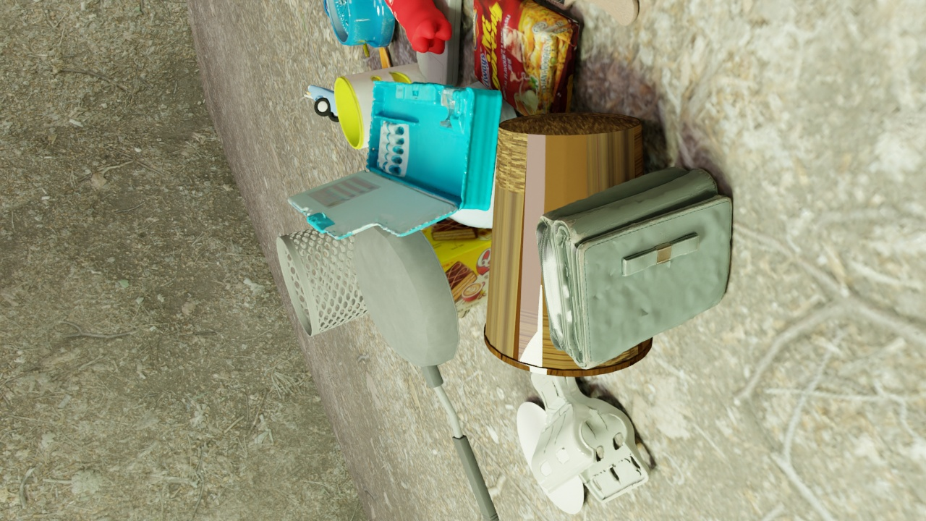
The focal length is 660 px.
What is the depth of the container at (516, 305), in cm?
49.8
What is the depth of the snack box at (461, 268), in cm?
72.5
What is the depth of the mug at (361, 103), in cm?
77.2
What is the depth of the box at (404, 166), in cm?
58.4
